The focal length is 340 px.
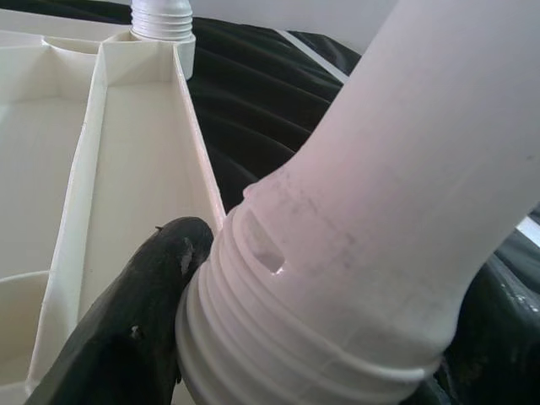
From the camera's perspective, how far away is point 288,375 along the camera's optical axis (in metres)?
0.055

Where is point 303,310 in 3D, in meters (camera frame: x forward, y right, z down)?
(0.054, 0.005, 0.018)

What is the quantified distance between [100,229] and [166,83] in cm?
17.0

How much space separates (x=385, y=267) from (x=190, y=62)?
0.277 m

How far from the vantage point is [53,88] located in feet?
0.766

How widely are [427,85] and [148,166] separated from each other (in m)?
0.164

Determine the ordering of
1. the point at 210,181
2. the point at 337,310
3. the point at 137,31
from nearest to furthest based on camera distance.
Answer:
the point at 337,310 → the point at 210,181 → the point at 137,31

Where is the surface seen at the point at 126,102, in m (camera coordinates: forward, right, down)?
(0.244, -0.103, -0.068)

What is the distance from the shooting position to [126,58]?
0.837ft

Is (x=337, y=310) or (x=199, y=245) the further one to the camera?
(x=199, y=245)

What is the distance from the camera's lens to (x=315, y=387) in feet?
0.180

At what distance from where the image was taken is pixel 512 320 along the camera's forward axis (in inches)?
2.30

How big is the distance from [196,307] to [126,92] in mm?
238

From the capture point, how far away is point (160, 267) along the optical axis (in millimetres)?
66

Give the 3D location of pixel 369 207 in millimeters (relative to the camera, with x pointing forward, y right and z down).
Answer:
(55, 16, 2)

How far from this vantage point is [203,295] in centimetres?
6.3

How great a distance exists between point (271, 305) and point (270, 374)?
0.011 meters

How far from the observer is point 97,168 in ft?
0.591

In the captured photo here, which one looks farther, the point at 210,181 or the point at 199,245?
the point at 210,181

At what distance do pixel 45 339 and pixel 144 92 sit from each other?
8.60 inches

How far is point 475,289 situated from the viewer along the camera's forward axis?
0.064 meters

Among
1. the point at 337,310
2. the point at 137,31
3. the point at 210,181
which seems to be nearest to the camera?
the point at 337,310

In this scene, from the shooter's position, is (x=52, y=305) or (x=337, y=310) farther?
(x=52, y=305)
